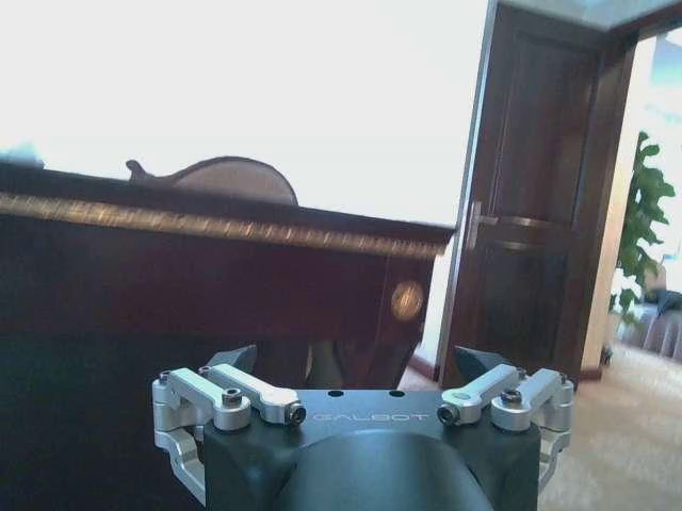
**Question:** How far off is the spot at column 149, row 273 from whoever took this picture in cm? A rough figure will do. Say it as you would aloud.
**Answer:** Thirty-nine centimetres

**Question:** How much is the distance from the spot at column 129, row 266 to the spot at column 159, row 291 in cm? A rough figure will do. Say it as you would aloud.
**Answer:** Four centimetres

**Question:** How far away does the spot at column 129, row 266 sit from the point where this was shot in cm? A rough figure will do. Say it as you would aloud.
**Answer:** Thirty-nine centimetres

**Question:** More than 70 centimetres between the camera and the spot at column 159, row 291? Write 1 for yes and 0 for no.
**Answer:** 0

